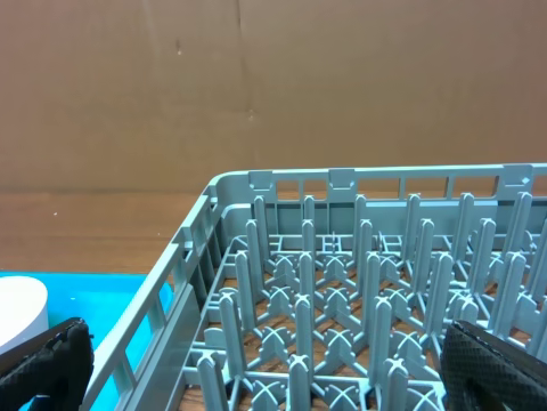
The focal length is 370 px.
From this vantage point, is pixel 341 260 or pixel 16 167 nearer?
pixel 341 260

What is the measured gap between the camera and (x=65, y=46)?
591mm

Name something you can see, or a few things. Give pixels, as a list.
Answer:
- rack (383, 274)

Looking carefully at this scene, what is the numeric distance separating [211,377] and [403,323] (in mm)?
205

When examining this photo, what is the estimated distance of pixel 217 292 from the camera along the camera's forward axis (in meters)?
0.39

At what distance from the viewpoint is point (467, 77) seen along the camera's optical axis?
1.716ft

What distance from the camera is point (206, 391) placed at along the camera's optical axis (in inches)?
8.50

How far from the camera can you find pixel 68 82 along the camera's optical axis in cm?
61.7

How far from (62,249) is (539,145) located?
709mm

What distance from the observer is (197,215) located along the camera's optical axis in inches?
14.04

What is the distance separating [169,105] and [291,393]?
0.52m

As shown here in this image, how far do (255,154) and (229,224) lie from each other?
7.86 inches

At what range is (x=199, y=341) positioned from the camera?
337mm

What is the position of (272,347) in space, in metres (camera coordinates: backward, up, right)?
(-0.306, -0.117, -0.001)

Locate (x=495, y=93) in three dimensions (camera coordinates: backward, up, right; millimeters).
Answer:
(-526, 159, 314)

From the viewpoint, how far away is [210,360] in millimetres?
208

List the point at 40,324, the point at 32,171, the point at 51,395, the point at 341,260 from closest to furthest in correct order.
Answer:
the point at 51,395 → the point at 40,324 → the point at 341,260 → the point at 32,171

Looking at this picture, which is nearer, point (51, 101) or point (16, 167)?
point (51, 101)
